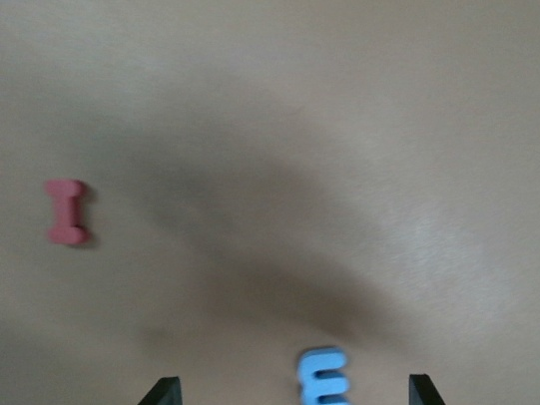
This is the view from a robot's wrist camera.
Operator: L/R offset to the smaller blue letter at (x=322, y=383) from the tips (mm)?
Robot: Roughly 12 mm right for the smaller blue letter at (x=322, y=383).
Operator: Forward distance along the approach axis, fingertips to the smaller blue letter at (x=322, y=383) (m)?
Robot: 0.033 m more.
